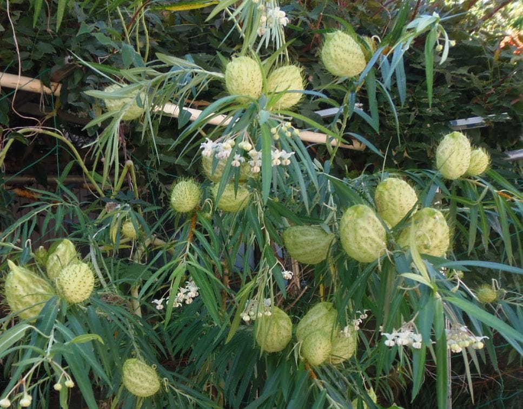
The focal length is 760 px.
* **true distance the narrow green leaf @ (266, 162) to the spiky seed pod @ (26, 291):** 35.5 cm
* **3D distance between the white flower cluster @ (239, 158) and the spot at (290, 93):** 13.8 cm
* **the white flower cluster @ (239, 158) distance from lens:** 99.8 cm
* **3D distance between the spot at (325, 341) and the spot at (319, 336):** 1.2 cm
